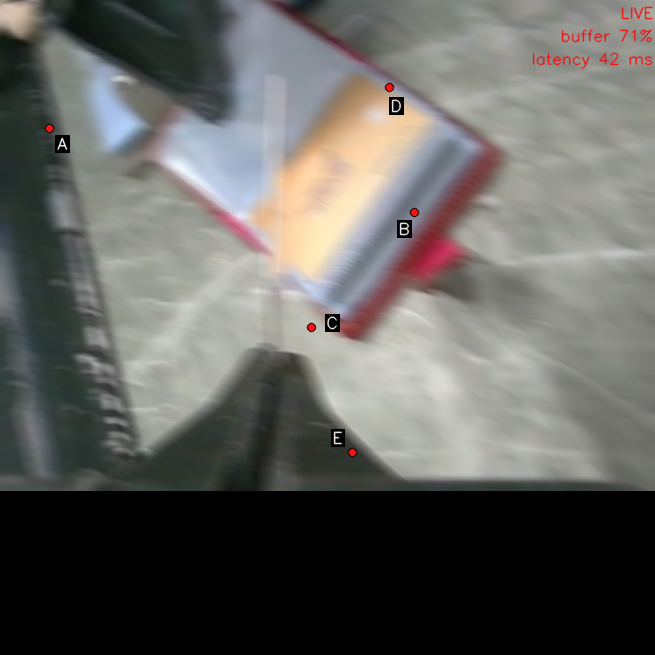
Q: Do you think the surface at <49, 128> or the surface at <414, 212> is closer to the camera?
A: surface at <414, 212>
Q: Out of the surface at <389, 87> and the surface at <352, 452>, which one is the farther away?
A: surface at <389, 87>
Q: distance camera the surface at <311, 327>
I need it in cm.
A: 31.8
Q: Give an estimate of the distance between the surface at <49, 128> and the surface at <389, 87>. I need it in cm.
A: 25.7
